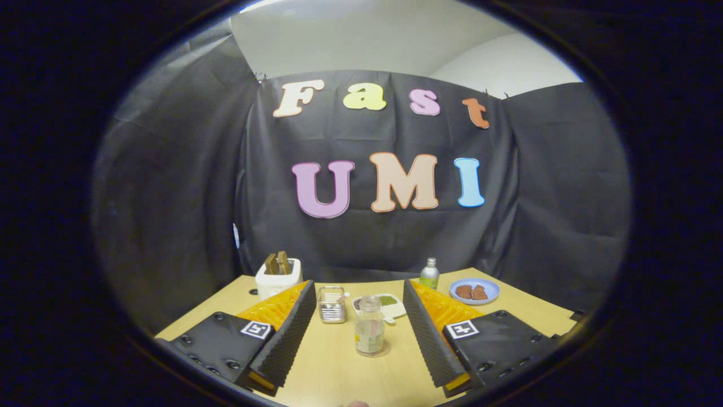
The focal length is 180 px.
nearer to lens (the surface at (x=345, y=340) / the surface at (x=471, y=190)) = surface at (x=345, y=340)
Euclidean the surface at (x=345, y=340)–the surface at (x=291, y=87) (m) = 1.41
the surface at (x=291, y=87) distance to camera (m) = 0.83
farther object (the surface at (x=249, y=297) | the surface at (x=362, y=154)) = surface at (x=362, y=154)
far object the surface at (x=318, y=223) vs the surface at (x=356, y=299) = surface at (x=318, y=223)
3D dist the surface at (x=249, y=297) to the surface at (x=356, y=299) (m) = 0.40
